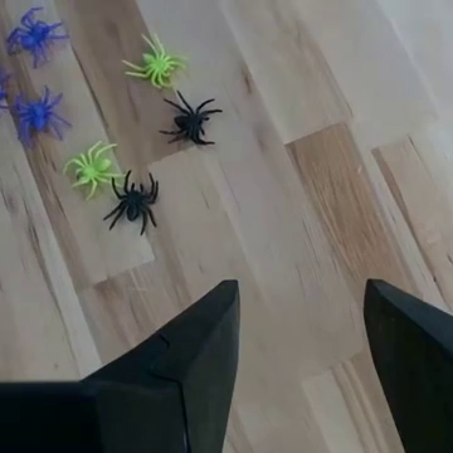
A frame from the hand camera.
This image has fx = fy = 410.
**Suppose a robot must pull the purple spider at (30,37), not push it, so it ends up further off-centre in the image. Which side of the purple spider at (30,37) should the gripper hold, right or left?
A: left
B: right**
A

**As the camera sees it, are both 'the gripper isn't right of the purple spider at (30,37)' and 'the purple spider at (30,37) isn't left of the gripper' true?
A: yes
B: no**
B

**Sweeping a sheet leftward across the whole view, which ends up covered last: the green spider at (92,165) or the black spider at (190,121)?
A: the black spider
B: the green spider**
B

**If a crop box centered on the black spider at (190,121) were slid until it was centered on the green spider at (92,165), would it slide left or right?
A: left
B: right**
A

